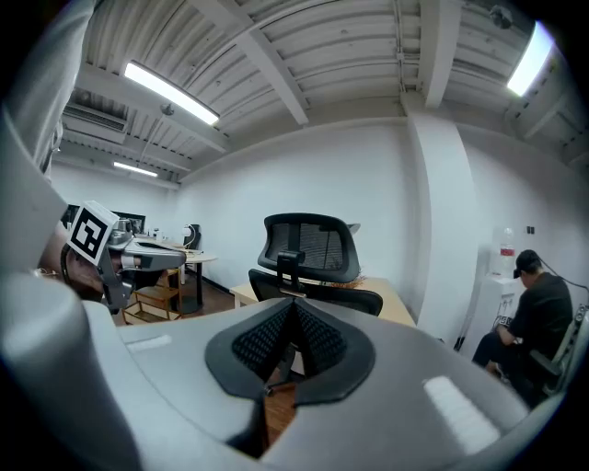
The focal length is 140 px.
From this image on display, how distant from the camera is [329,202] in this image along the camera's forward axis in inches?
59.70

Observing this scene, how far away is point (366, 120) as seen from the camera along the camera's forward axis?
1278 mm

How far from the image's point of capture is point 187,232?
149.9 centimetres

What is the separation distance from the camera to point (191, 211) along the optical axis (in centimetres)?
281.0

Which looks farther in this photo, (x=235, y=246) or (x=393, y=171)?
(x=235, y=246)

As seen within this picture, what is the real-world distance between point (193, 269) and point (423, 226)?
3792 millimetres

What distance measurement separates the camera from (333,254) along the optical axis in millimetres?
365

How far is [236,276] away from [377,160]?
8.141ft

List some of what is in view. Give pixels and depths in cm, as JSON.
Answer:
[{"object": "chair", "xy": [308, 246], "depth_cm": 37.7}]

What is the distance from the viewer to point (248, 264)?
195.5 centimetres

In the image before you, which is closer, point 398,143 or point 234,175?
point 398,143

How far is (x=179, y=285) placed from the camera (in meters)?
1.043

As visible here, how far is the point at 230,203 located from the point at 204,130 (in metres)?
1.378

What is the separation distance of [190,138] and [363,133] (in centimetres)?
306.9

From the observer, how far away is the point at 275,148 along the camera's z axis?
1860mm

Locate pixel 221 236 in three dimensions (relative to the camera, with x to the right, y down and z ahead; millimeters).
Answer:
(-1277, 76, 2243)

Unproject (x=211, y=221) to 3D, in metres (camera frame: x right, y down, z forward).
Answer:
(-1.594, -0.214, 2.406)

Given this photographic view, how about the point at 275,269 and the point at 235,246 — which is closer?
the point at 275,269
